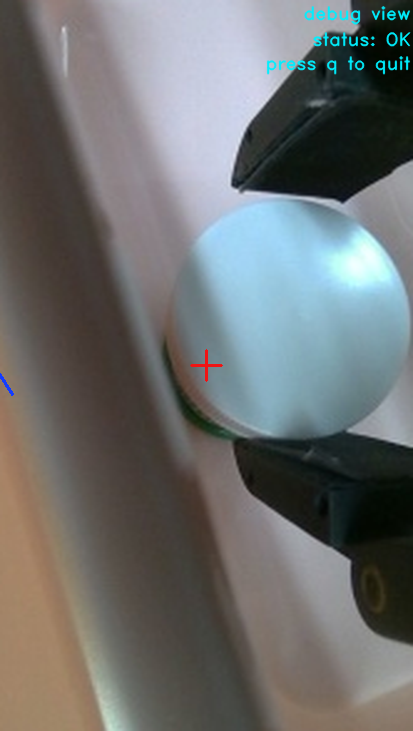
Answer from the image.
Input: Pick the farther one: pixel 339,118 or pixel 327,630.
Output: pixel 327,630
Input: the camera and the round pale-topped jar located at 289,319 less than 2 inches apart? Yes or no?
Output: no
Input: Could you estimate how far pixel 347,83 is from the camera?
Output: ~2.7 inches
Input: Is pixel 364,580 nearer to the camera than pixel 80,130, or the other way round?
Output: pixel 364,580
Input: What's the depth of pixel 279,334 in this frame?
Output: ~3.2 inches
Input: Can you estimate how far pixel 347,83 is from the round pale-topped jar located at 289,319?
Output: ~1.3 inches
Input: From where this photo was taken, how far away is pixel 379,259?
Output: ~3.3 inches
